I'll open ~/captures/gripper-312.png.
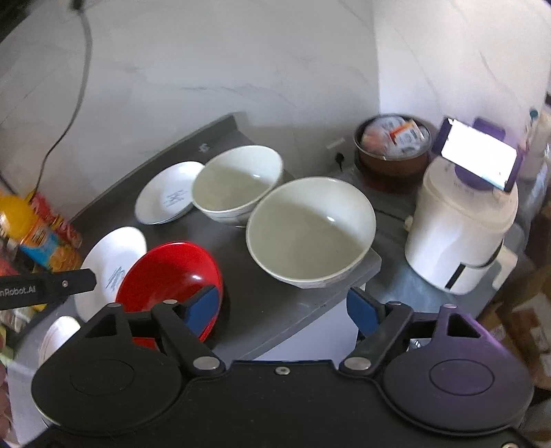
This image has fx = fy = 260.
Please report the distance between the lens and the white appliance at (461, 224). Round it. 35 cm
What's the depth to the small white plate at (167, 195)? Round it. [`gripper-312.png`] 52 cm
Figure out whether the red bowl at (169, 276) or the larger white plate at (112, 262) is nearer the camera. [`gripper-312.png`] the red bowl
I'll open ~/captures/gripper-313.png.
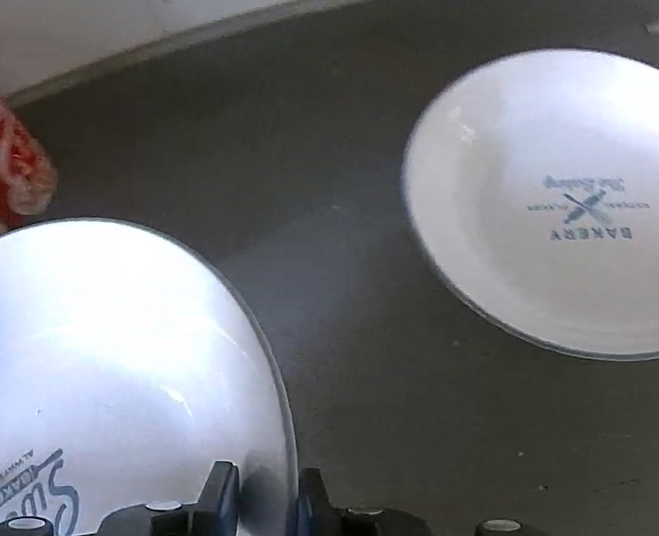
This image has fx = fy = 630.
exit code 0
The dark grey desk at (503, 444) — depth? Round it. 24 cm
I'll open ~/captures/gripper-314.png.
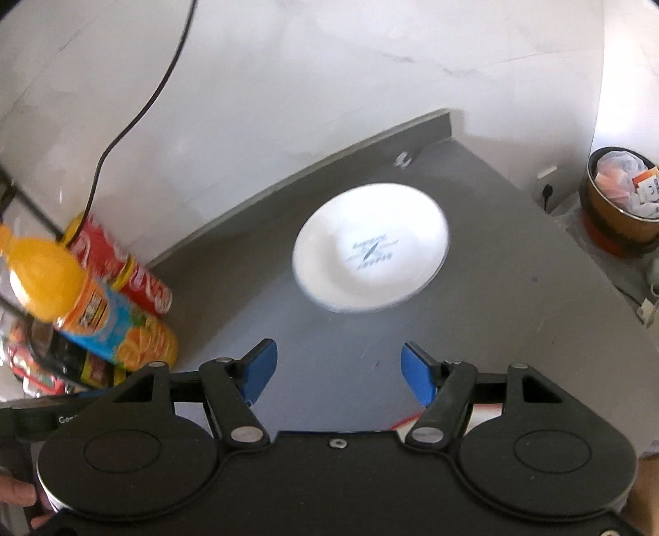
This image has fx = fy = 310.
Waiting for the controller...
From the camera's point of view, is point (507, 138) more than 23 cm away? yes
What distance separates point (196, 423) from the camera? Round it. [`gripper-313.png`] 17 cm
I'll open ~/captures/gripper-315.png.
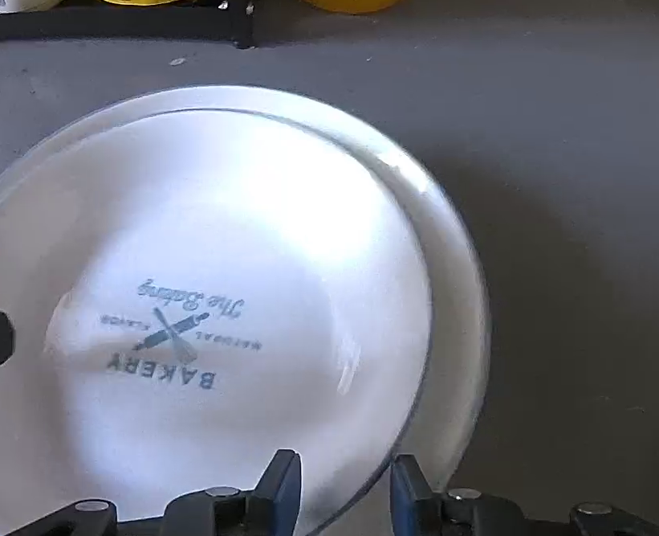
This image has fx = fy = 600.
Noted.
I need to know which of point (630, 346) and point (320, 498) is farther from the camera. point (630, 346)
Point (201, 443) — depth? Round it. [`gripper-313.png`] 16 cm
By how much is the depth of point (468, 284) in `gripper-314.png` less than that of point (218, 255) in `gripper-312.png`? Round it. 9 cm
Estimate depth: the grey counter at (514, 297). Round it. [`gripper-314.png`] 27 cm
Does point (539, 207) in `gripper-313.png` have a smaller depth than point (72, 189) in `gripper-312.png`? yes
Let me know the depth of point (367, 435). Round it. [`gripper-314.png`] 6 cm
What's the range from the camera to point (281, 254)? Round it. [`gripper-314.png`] 40 cm
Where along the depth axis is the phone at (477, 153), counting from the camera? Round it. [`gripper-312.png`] 31 cm
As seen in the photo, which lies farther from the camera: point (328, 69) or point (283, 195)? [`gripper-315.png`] point (328, 69)
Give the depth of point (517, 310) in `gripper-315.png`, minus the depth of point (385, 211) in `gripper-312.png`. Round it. -41 cm
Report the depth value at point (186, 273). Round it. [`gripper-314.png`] 44 cm
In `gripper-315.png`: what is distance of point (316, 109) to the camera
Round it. 23 cm
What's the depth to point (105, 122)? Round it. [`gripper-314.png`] 25 cm
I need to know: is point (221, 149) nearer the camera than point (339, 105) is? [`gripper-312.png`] yes
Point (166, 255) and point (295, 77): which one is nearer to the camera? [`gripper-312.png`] point (166, 255)
